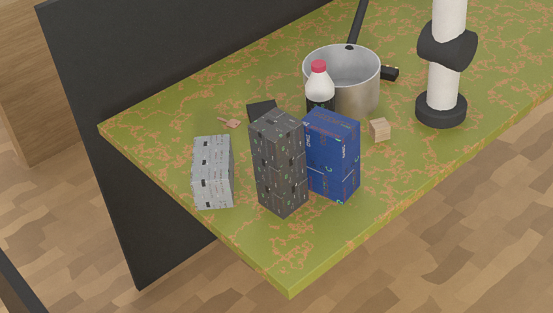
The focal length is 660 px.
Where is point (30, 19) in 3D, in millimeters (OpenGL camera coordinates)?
(-830, 463, -2217)

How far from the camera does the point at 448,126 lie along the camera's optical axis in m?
1.37

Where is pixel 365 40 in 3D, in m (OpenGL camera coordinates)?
(0.226, 0.294, -1.669)

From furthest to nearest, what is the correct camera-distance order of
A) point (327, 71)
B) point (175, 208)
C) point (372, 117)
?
1. point (175, 208)
2. point (327, 71)
3. point (372, 117)

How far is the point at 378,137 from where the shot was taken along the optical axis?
136.2cm

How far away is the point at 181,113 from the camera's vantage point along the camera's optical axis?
1.50 meters

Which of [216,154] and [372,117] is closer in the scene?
[216,154]

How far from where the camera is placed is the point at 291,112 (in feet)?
4.83

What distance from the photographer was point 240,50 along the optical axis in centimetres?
168.4

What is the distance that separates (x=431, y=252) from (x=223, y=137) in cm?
98.5

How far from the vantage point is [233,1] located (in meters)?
1.72

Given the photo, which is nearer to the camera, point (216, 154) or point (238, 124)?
point (216, 154)

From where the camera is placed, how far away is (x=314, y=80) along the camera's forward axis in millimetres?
1297

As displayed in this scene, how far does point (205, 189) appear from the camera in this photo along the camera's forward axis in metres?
1.23

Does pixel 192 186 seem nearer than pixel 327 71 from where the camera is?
Yes

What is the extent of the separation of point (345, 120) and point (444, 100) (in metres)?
0.29

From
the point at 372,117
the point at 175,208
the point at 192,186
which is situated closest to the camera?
the point at 192,186

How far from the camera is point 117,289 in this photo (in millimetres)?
2021

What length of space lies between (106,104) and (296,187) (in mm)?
627

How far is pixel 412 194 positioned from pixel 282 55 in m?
0.57

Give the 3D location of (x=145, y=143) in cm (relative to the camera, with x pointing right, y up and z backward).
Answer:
(-28.5, 2.9, -143.3)

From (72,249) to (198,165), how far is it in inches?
42.99

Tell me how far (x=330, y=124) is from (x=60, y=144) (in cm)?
164.4
